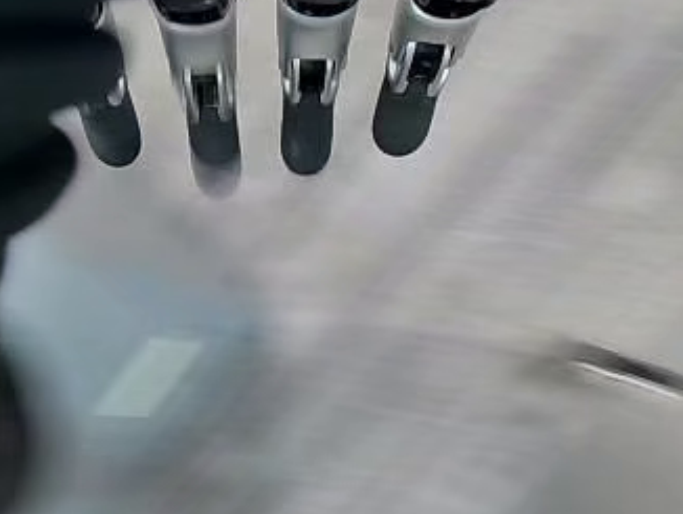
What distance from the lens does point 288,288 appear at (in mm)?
697

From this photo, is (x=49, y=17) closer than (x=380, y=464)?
Yes

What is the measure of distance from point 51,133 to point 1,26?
0.01m

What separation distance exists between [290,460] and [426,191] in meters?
0.30

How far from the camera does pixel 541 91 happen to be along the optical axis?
0.67 m

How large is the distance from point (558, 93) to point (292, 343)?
0.34m

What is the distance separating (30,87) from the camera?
0.06m

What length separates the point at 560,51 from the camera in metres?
0.67

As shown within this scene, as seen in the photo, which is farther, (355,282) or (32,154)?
(355,282)

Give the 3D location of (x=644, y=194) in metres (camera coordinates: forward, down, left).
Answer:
(0.621, -0.052, -0.256)

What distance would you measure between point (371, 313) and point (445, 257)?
0.09 metres

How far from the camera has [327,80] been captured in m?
0.16

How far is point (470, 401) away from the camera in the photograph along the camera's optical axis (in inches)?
24.25

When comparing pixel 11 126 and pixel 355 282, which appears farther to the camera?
pixel 355 282

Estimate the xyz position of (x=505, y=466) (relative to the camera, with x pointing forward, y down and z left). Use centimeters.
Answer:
(59.4, 18.5, -14.3)

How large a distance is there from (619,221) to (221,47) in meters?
0.55

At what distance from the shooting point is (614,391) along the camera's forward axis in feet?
1.93

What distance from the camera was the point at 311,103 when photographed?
162 mm

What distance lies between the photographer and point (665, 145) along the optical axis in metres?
0.63

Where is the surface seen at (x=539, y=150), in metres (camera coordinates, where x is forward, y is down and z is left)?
(0.653, -0.096, -0.178)

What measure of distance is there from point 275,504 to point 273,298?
212 millimetres
